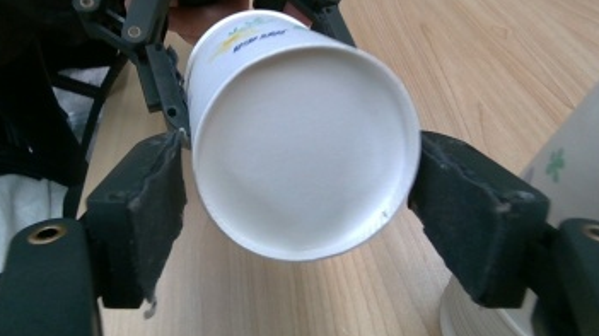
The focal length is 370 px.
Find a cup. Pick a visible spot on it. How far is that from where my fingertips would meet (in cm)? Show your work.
Where the fingertips would meet: at (296, 164), depth: about 11.2 cm
Cup: at (302, 132), depth: about 8.4 cm
Forward = object depth - fingertip depth = 8.4 - 11.2 = -2.8 cm
Right of the fingertips: about -0.1 cm
Down from the fingertips: about -0.9 cm
Straight-line distance = sqrt(forward^2 + right^2 + down^2) = sqrt((-2.8)^2 + (-0.1)^2 + (-0.9)^2) = 2.9 cm
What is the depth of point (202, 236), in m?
0.280
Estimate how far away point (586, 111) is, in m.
0.083
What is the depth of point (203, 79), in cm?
9.2
